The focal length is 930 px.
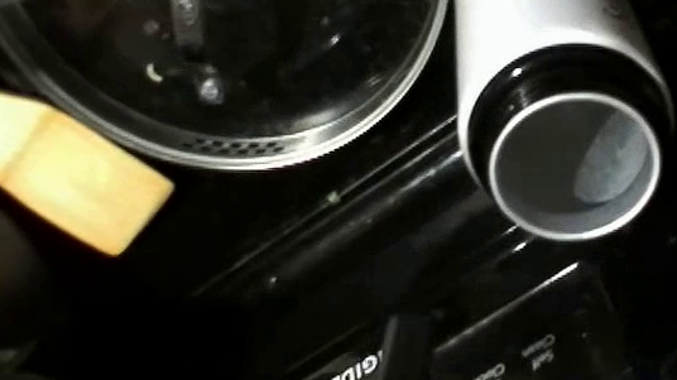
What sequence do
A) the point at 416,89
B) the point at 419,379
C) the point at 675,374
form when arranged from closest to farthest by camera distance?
1. the point at 419,379
2. the point at 675,374
3. the point at 416,89

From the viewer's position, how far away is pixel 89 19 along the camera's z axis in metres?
0.500

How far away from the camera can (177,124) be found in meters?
0.521

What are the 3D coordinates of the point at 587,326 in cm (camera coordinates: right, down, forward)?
(8.9, 4.9, 32.2)

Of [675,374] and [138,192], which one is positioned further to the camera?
[138,192]

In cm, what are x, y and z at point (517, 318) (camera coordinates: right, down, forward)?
(6.8, 4.9, 34.6)

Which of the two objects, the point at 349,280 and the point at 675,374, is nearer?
the point at 675,374

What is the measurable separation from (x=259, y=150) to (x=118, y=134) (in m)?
0.070

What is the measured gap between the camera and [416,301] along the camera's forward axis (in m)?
0.517

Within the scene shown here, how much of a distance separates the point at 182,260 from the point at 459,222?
0.165 metres

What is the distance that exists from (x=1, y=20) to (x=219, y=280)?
18.1 centimetres

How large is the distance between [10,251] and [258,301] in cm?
13.2

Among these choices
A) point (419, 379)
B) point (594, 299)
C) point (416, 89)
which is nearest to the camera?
point (419, 379)

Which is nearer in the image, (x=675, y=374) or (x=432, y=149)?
(x=675, y=374)

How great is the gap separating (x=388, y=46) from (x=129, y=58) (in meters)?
0.132

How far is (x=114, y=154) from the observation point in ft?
1.692

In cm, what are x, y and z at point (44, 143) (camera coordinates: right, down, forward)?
(-14.7, -2.3, 51.5)

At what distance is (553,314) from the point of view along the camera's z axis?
13.20 inches

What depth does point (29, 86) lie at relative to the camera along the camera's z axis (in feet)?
1.695

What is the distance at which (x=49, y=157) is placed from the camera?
518 millimetres

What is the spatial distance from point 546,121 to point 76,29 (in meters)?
0.295

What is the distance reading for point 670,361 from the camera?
0.957ft

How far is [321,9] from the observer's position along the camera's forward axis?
1.592 feet
